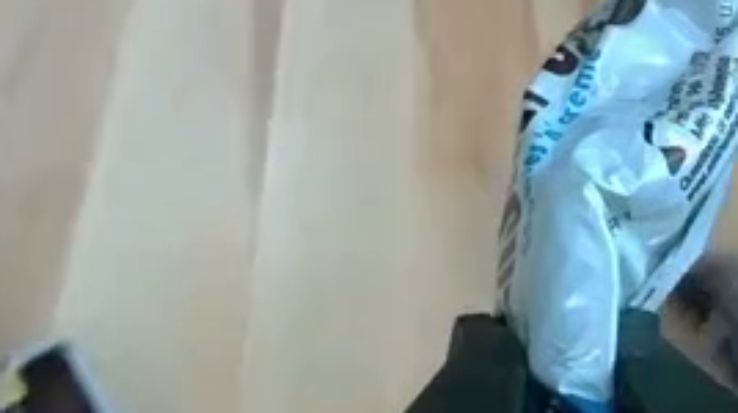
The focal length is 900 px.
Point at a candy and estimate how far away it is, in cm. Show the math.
Location: (634, 136)
Edges: (518, 130), (722, 205)
Apparent size = sqrt((722 - 518)^2 + (205 - 130)^2) = 217 px
Physical size ≈ 2.7 cm
Depth = focal length * physical size / apparent size = 900 * 2.7 / 217 = 11.2 cm
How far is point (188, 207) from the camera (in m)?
0.244
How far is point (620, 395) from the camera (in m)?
0.087
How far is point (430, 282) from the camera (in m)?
0.246
